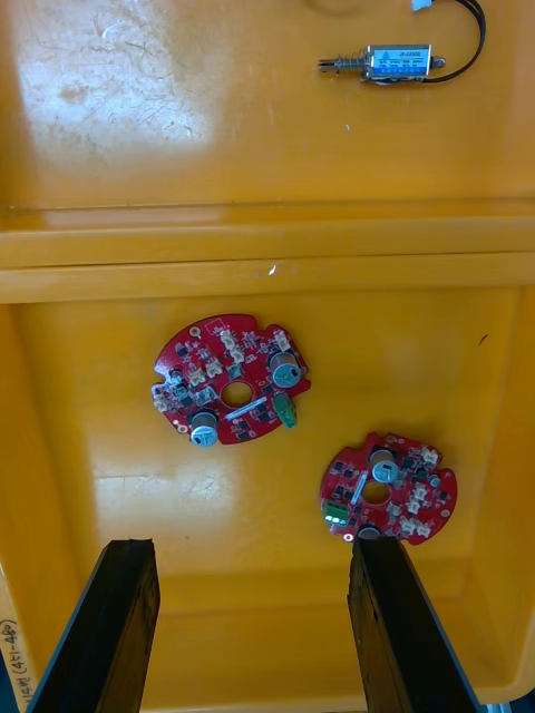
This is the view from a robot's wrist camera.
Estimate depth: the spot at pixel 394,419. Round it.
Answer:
Approx. 11 inches.
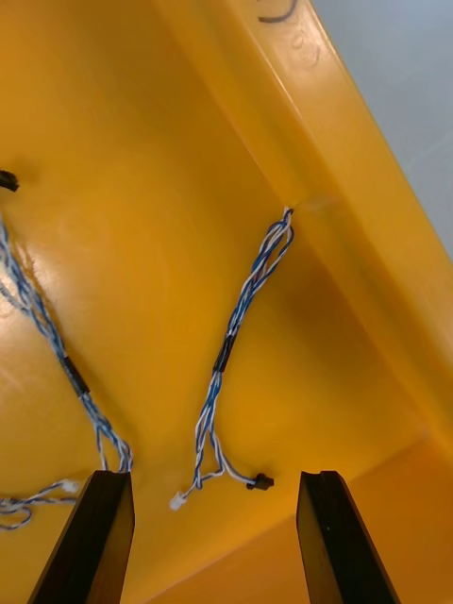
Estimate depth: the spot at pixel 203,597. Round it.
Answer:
Approx. 8 inches.
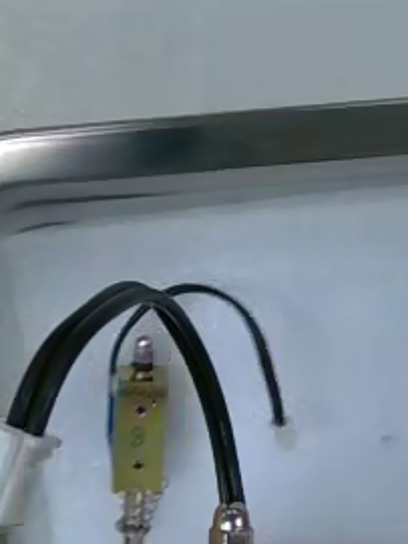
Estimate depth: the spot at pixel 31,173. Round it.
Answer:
Approx. 7 inches.
